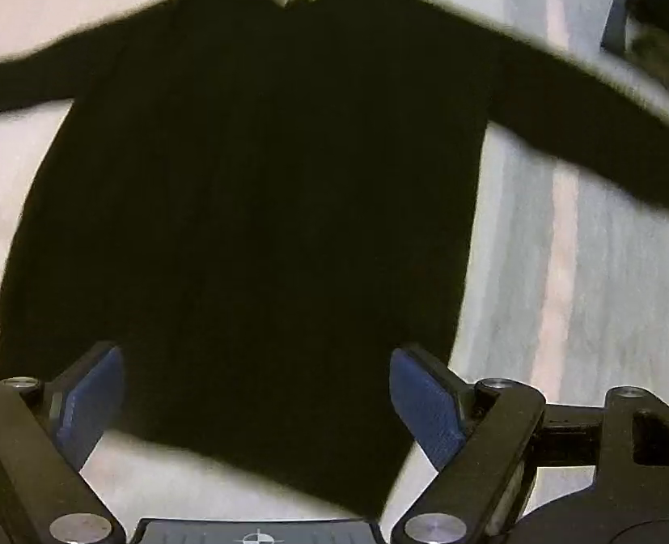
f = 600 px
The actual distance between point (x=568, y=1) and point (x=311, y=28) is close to 30.2 centimeters.
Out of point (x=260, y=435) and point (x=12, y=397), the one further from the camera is point (x=260, y=435).
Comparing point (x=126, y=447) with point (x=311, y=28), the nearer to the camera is point (x=126, y=447).
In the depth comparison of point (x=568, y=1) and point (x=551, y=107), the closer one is point (x=551, y=107).
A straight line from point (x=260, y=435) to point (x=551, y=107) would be 37.6 centimeters long.
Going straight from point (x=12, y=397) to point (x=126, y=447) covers 33.2 centimeters.
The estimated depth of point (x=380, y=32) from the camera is 56.0 centimeters.
